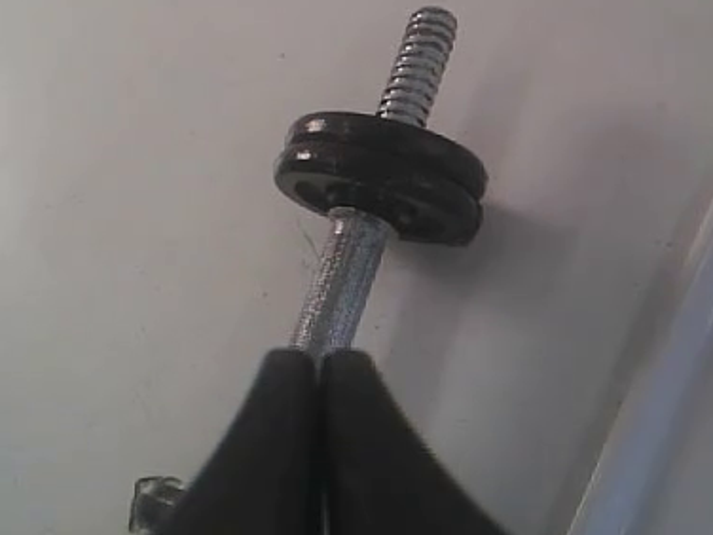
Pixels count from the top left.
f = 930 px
In this image, the depth of the point at [55, 323] is roughly fifty centimetres.
Going straight from the point at [50, 528] to the bar at [338, 279] covers nineteen centimetres.
In this image, the depth of the bar at [338, 279] is roughly thirty-eight centimetres.
The distance between the lens and the point at [298, 107] is fifty-two centimetres.
Along the depth axis, the point at [365, 59] lies beyond the point at [50, 528] by seven centimetres.
The range from the camera to the point at [372, 342] is forty-four centimetres.
